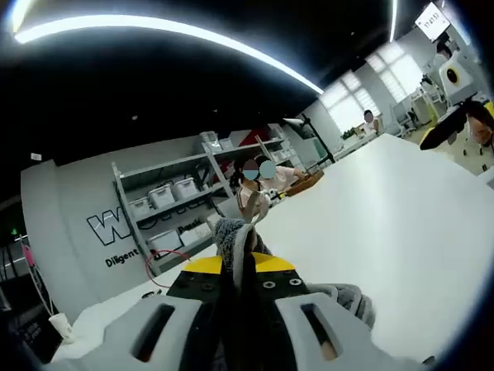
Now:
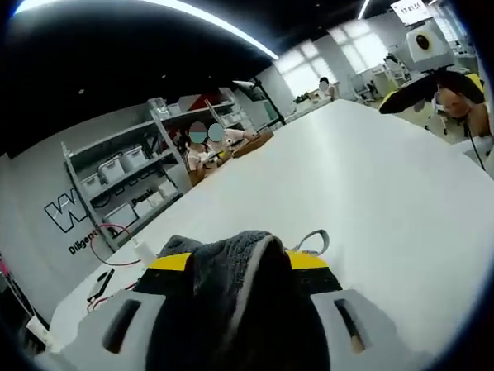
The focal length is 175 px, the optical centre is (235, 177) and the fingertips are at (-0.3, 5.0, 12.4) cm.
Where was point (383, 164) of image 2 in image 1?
[423, 204]
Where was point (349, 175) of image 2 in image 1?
[394, 217]
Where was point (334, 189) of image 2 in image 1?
[382, 231]
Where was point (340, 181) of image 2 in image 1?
[387, 223]
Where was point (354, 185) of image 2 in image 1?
[399, 226]
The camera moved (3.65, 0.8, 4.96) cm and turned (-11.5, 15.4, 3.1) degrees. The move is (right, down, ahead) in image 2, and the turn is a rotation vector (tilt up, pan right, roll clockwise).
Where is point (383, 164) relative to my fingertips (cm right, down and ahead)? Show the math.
Same point in image 1: (423, 204)
Lens distortion: too large to triangulate
Depth: about 20.3 cm
Right of the camera: about 23.5 cm
Down from the camera: about -2.0 cm
From the fingertips = (right, down, depth) - fingertips = (23.5, -2.0, 20.3) - (-0.3, 5.0, 12.4) = (23.8, -7.0, 7.9) cm
If I closed now, would that point be between the fingertips? no
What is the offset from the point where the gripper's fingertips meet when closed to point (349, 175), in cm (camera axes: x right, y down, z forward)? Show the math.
Same point in image 1: (394, 217)
Lens distortion: too large to triangulate
Depth: about 24.8 cm
Right of the camera: about 18.9 cm
Down from the camera: about -0.3 cm
From the fingertips = (right, down, depth) - fingertips = (18.9, -0.3, 24.8) - (-0.3, 5.0, 12.4) = (19.2, -5.3, 12.4) cm
If I closed now, would that point be between the fingertips? no
